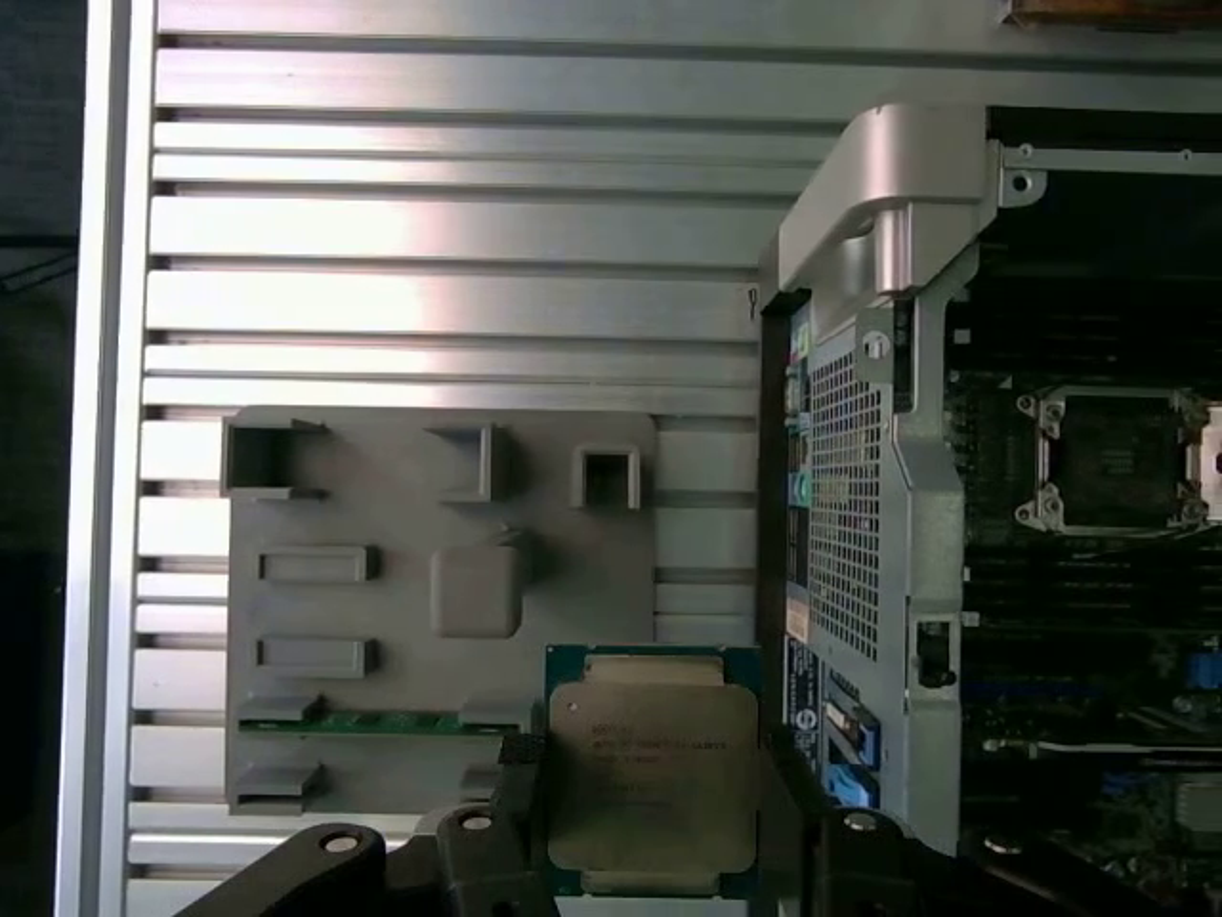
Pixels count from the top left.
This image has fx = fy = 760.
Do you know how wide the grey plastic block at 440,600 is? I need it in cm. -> Around 2.9 centimetres, I'd say.
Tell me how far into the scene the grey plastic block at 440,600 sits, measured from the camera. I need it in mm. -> The depth is 250 millimetres.
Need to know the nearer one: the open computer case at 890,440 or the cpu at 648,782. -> the cpu
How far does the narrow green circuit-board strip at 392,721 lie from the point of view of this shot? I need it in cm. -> Looks like 37.2 centimetres.
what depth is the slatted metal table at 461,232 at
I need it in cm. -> The slatted metal table at 461,232 sits about 40.2 centimetres away.
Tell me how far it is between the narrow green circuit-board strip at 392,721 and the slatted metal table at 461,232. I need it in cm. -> That's roughly 25.3 centimetres.
